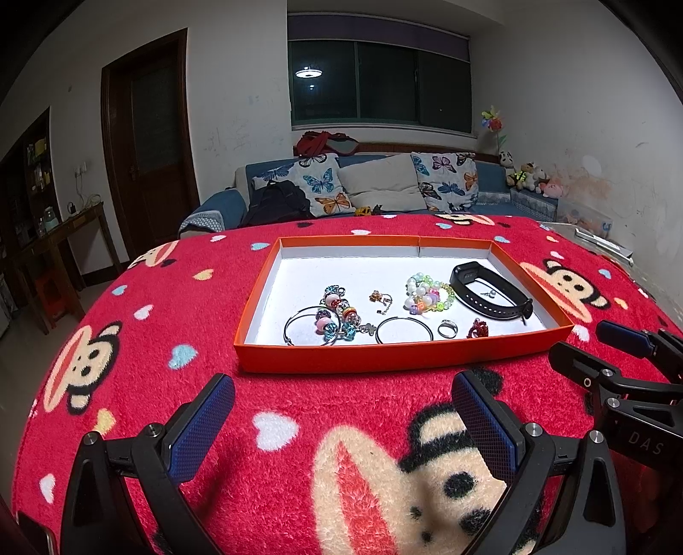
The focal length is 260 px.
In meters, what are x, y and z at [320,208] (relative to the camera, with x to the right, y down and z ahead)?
(-0.141, -0.557, 1.572)

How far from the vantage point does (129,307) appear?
0.27 meters

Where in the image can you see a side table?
(64, 231)

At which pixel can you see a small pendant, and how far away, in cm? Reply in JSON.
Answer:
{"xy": [380, 299], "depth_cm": 26.4}

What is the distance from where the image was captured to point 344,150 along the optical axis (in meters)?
1.76

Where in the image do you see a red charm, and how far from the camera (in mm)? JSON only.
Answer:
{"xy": [478, 329], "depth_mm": 209}

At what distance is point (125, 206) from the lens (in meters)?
1.60

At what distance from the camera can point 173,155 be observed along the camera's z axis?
61.27 inches

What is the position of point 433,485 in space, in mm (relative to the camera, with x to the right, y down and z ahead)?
(52, 107, 115)

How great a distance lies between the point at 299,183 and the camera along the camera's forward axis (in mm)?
1592

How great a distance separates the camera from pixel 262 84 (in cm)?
138.7

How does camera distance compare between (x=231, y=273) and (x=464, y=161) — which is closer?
(x=231, y=273)

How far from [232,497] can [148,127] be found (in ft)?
8.23

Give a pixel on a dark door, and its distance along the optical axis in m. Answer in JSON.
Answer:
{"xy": [150, 141], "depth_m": 1.441}

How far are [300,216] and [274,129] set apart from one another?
35.25 inches

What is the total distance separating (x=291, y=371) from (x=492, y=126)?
275.6 cm

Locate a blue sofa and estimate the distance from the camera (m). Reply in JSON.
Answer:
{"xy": [222, 209], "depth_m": 1.284}

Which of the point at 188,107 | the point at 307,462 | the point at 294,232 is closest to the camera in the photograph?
the point at 307,462

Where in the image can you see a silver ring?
[447,328]

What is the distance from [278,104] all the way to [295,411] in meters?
2.06

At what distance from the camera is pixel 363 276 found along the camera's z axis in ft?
0.99

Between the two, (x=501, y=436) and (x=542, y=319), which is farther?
(x=542, y=319)

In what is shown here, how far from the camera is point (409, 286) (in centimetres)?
27.1
